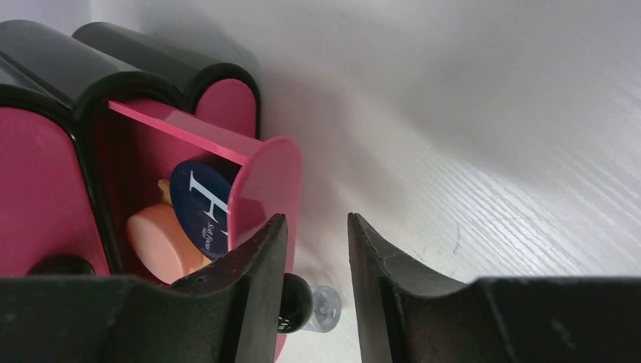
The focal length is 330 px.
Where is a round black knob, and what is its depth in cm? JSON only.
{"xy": [297, 304], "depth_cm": 16.5}
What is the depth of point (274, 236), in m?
0.11
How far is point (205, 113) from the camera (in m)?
0.21
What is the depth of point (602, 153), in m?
0.13
